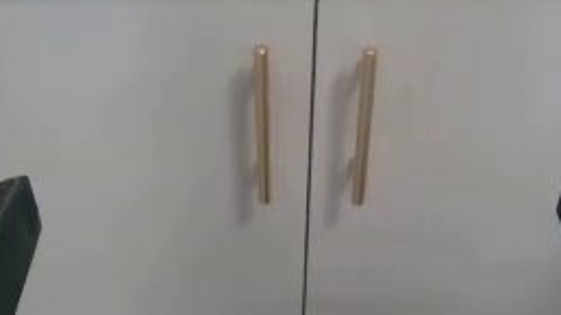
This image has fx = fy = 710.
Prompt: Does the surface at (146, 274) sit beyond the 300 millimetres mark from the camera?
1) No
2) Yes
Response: 2) Yes

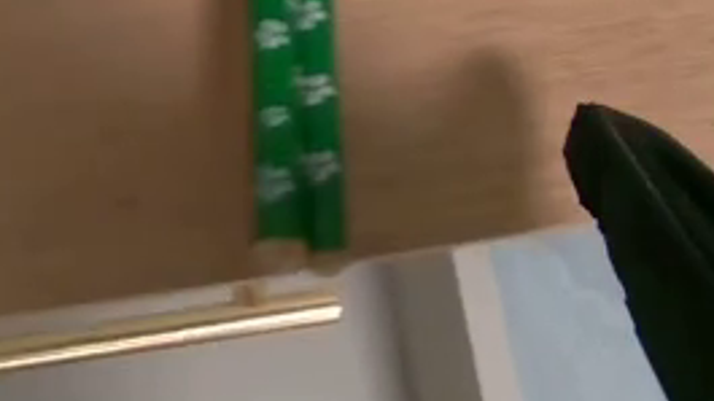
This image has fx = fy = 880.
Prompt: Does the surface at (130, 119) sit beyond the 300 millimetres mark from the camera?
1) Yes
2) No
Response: 2) No

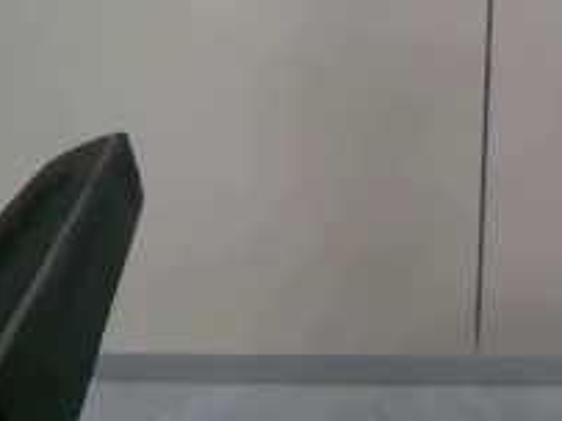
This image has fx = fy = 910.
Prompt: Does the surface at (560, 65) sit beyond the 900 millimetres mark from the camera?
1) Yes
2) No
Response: 2) No

